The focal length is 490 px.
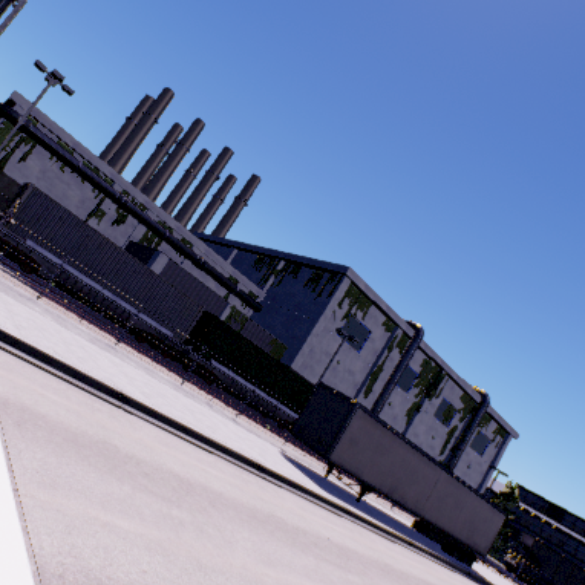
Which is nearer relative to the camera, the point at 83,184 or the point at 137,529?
the point at 137,529

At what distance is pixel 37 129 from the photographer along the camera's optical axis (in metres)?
35.9

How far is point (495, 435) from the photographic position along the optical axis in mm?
70891

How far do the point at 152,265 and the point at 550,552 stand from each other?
150 ft

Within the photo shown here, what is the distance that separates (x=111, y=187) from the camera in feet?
133

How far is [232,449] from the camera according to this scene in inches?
564

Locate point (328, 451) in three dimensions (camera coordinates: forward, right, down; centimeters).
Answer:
(2175, 138, 675)

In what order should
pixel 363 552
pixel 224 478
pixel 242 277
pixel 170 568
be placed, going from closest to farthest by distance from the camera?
pixel 170 568 < pixel 224 478 < pixel 363 552 < pixel 242 277

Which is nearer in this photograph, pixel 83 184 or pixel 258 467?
pixel 258 467

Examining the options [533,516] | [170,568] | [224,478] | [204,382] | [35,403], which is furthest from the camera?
[533,516]

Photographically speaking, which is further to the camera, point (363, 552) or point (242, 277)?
point (242, 277)

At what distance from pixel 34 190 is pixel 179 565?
22145 mm

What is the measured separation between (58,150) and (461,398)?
53424mm

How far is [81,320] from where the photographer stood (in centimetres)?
2096

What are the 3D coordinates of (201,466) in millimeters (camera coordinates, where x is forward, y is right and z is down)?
(11144, -2130, 3953)

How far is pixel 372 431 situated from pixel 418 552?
17.4 feet

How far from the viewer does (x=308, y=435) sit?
74.9 ft

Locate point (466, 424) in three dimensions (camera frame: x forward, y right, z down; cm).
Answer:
(6551, 2088, 1626)

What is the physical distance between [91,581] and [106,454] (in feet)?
11.7

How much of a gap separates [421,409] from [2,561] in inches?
2314

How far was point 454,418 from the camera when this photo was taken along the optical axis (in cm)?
6424

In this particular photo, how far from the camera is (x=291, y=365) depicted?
45546 mm

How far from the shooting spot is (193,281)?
39.9 meters
